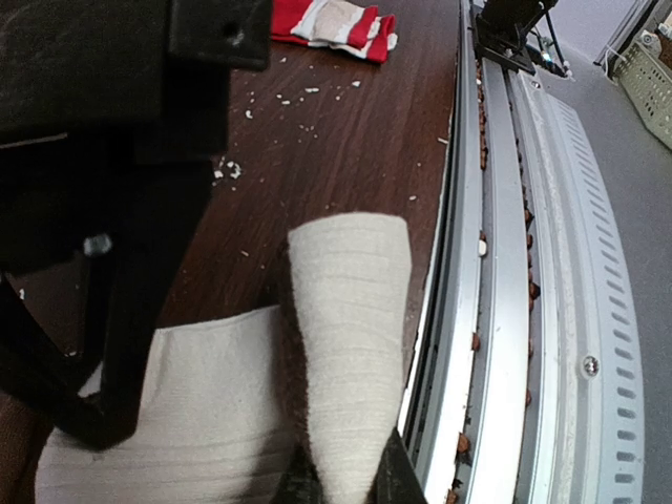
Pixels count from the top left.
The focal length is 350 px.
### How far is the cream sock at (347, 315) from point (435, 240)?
approximately 8.8 centimetres

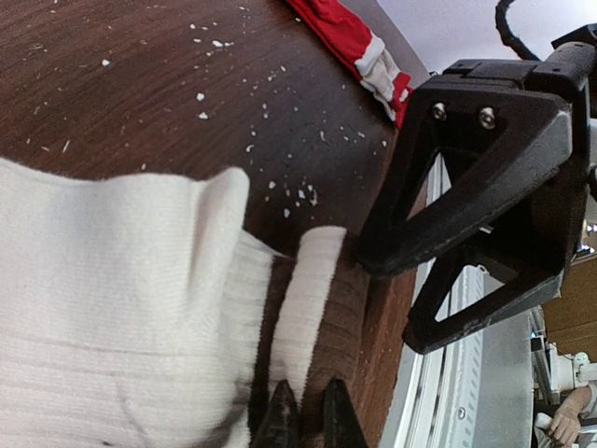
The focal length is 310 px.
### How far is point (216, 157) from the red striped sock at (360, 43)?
approximately 20.3 centimetres

